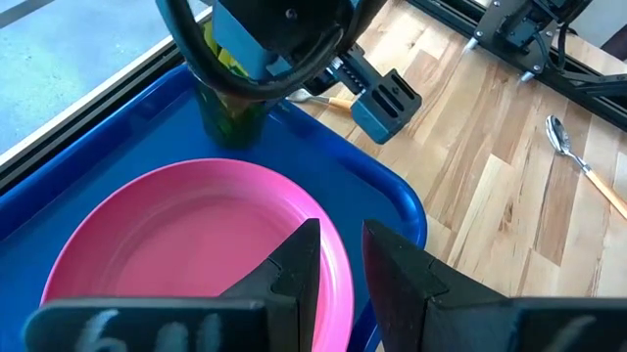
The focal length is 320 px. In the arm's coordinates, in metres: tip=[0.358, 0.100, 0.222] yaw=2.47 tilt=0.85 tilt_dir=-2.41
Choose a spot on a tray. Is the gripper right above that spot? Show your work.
Tray: at (151, 136)
Where the gripper would land: (283, 306)
Error right in the image ≈ -0.158 m
Error up in the image ≈ 0.173 m
Image right, in the arm's axes = (cos(yaw), sin(yaw)) = (cos(2.47), sin(2.47)) = (-0.783, 0.622)
Image up, in the arm's axes = (-sin(yaw), cos(yaw)) = (-0.622, -0.783)
Move = error right × image right + error up × image up = -0.158 × (-0.783, 0.622) + 0.173 × (-0.622, -0.783) = (0.016, -0.234) m
Target = tip + move = (0.358, 0.100) + (0.016, -0.234) = (0.374, -0.134) m
Distance to move = √(0.016² + (-0.234)²) = 0.235 m
Lined up (within 0.02 m)? 0.235 ≥ 0.02, so no
